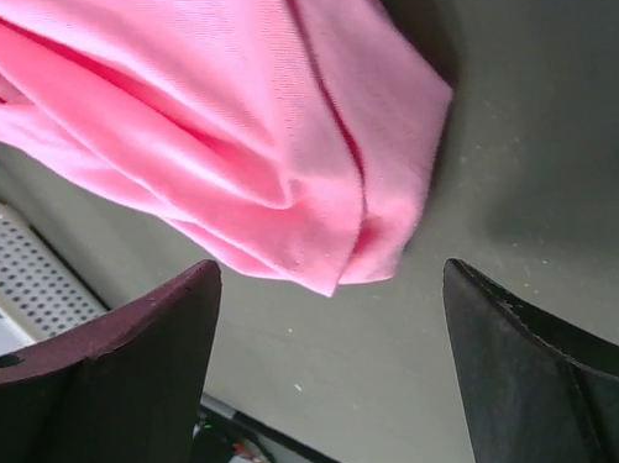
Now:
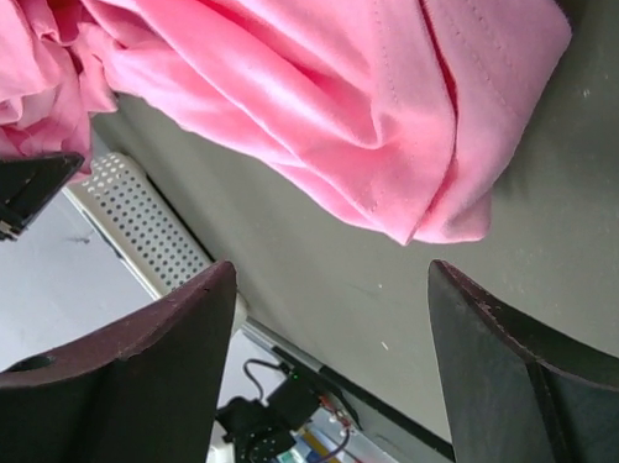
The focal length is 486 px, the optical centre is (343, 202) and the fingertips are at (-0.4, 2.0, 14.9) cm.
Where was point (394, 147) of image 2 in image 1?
[304, 206]
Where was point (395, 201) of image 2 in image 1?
[317, 258]
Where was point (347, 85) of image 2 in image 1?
[251, 152]
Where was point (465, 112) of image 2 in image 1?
[370, 175]
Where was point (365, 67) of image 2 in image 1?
[267, 135]
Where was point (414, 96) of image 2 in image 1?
[321, 162]
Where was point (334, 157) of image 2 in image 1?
[241, 217]
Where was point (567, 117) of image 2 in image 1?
[450, 179]
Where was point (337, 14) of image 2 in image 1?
[236, 87]
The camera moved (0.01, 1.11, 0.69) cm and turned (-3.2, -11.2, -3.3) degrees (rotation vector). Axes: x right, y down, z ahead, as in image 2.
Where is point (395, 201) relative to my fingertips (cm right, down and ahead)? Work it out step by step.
Match in image 1: (317, 258)
Lens distortion: small
Without the rotation = (317, 258) rotated by (3.2, 11.2, 3.3) degrees = (410, 232)
Shift in y = 232 - 201 = 31 px
Pixels from centre = 232 - 202 = 30 px
Depth = (focal length * move down - pixels from centre * move ahead) / shift = (486 * 1.11 - 30 * 0.69) / 31 = (539.46 - 20.7) / 31 = 518.76 / 31 = 16.7 cm
Right of the camera = (x - centre x) * depth / focal length = (395 - 343) * 16.7 / 486 = 1.8 cm
Down from the camera = (y - centre y) * depth / focal length = (201 - 202) * 16.7 / 486 = 0.0 cm
From the fingertips = (right, down, depth) - fingertips = (1.8, 0.0, 16.7) - (-0.4, 2.0, 14.9) = (2.2, -2.0, 1.8) cm
If I closed now, would that point be between the fingertips? no
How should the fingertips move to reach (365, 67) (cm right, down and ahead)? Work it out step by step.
Match in image 1: (267, 135)
Lens distortion: small
Without the rotation = (267, 135) rotated by (3.2, 11.2, 3.3) degrees = (367, 106)
Shift in y = 106 - 67 = 39 px
Pixels from centre = 106 - 202 = -96 px
Depth = (focal length * move down - pixels from centre * move ahead) / shift = (486 * 1.11 - (-96) * 0.69) / 39 = (539.46 - (-66.24)) / 39 = 605.7 / 39 = 15.5 cm
Right of the camera = (x - centre x) * depth / focal length = (365 - 343) * 15.5 / 486 = 0.7 cm
Down from the camera = (y - centre y) * depth / focal length = (67 - 202) * 15.5 / 486 = -4.3 cm
From the fingertips = (right, down, depth) - fingertips = (0.7, -4.3, 15.5) - (-0.4, 2.0, 14.9) = (1.1, -6.3, 0.6) cm
If I closed now, would that point be between the fingertips? no
